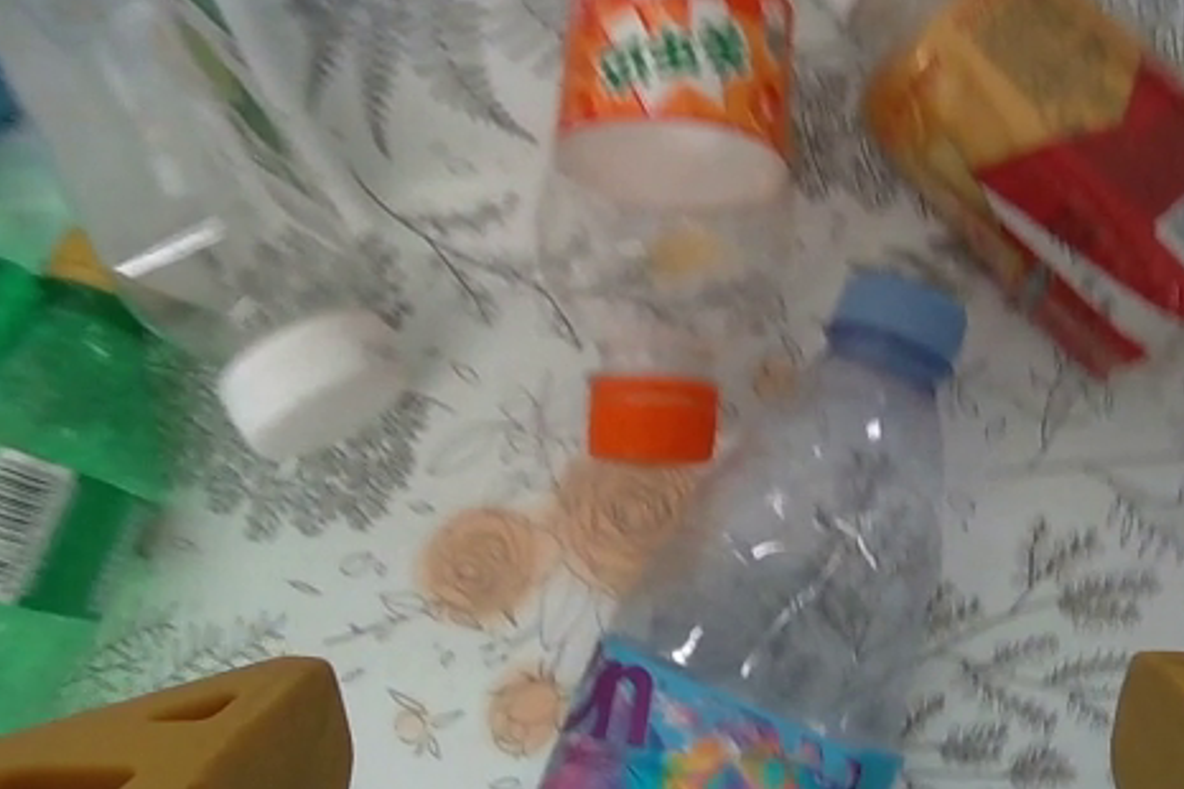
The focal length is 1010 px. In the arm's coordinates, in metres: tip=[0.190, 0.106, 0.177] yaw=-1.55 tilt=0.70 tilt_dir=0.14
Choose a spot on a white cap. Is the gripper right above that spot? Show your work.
White cap: pixel (311, 383)
Where the gripper would land: (789, 638)
Gap right in the picture ≈ -0.105 m
Gap up in the picture ≈ 0.055 m
Picture right, in the arm's axes = (cos(yaw), sin(yaw)) = (cos(-1.55), sin(-1.55)) = (0.021, -1.000)
Picture up, in the arm's axes = (-sin(yaw), cos(yaw)) = (1.000, 0.021)
Move = gap right * picture right + gap up * picture up = -0.105 * (0.021, -1.000) + 0.055 * (1.000, 0.021) = (0.053, 0.106) m
New position = tip + move = (0.190, 0.106) + (0.053, 0.106) = (0.243, 0.212) m
Distance to move = sqrt(0.053^2 + 0.106^2) = 0.119 m
Lined up (within 0.02 m)? 0.119 >= 0.02, so no
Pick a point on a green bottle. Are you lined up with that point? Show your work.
Green bottle: pixel (42, 454)
Where the gripper would land: (789, 638)
Gap right in the picture ≈ -0.170 m
Gap up in the picture ≈ 0.041 m
Picture right, in the arm's axes = (cos(yaw), sin(yaw)) = (cos(-1.55), sin(-1.55)) = (0.021, -1.000)
Picture up, in the arm's axes = (-sin(yaw), cos(yaw)) = (1.000, 0.021)
Move = gap right * picture right + gap up * picture up = -0.170 * (0.021, -1.000) + 0.041 * (1.000, 0.021) = (0.037, 0.171) m
New position = tip + move = (0.190, 0.106) + (0.037, 0.171) = (0.227, 0.277) m
Distance to move = sqrt(0.037^2 + 0.171^2) = 0.175 m
Lined up (within 0.02 m)? 0.175 >= 0.02, so no
